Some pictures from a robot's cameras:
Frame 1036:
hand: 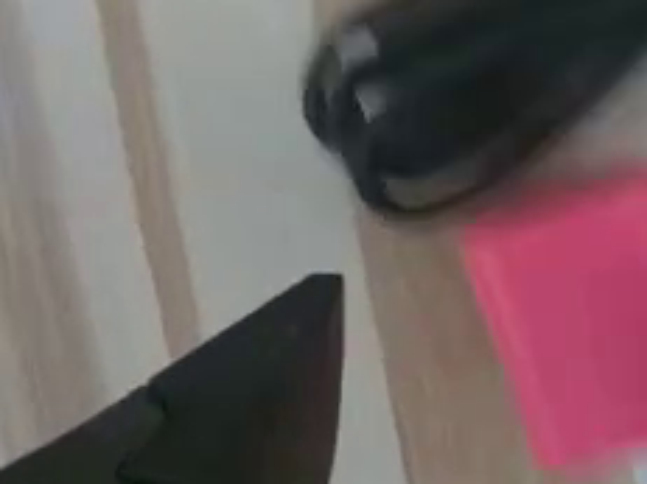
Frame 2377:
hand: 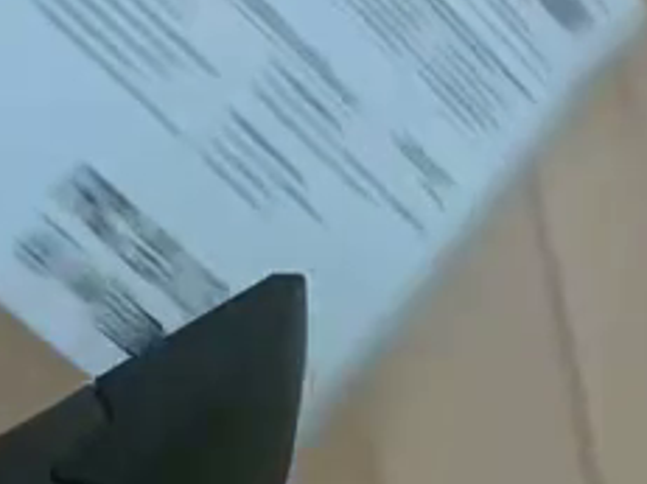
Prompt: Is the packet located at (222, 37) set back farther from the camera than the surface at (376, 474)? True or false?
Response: false

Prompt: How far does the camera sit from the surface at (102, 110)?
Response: Roughly 134 millimetres.

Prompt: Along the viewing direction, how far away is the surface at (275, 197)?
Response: 141 millimetres from the camera.

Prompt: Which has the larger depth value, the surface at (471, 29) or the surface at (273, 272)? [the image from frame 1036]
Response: I think the surface at (273, 272).

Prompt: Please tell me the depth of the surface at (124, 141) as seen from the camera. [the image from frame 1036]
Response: About 180 millimetres from the camera.

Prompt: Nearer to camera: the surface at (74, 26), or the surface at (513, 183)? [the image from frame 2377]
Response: the surface at (74, 26)

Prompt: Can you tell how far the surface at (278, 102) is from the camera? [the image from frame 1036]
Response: Roughly 168 millimetres.

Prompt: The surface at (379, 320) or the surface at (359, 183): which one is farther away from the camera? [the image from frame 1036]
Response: The surface at (379, 320) is deeper.

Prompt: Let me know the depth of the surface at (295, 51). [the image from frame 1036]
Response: Estimated at 165 millimetres.

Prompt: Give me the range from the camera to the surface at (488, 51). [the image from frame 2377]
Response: Roughly 153 millimetres.

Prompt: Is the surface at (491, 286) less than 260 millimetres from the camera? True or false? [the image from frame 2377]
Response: true

